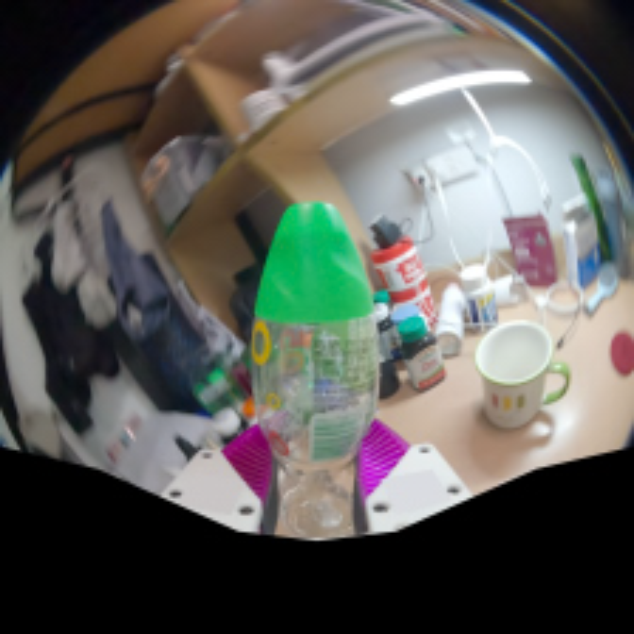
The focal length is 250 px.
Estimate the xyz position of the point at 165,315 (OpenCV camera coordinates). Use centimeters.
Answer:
(-31.1, 0.0, 44.1)

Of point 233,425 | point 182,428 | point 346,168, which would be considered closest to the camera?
point 233,425

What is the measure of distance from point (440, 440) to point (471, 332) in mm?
230

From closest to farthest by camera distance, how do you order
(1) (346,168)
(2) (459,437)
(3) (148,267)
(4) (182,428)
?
(2) (459,437), (4) (182,428), (3) (148,267), (1) (346,168)

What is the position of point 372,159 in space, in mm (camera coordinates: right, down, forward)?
(147, -418, 558)

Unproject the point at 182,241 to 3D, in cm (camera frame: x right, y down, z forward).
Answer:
(-36.7, -20.1, 58.2)

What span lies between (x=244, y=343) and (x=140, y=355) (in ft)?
0.94

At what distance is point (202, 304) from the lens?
0.60 m

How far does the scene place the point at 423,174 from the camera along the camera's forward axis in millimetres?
456

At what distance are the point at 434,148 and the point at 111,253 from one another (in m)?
0.79

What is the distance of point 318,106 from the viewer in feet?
0.83

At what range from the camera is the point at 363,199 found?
0.63 metres

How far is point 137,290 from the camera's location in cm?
38.1

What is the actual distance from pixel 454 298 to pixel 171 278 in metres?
0.69

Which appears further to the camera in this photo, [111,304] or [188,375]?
[188,375]

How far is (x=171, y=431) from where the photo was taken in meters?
0.40

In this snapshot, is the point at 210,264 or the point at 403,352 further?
the point at 210,264

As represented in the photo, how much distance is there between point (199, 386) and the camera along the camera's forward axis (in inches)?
18.03

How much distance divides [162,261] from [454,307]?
721mm

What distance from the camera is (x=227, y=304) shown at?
2.159 feet

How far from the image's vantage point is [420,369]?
0.33m

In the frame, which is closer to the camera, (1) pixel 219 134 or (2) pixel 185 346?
(2) pixel 185 346

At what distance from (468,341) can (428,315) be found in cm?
12.4
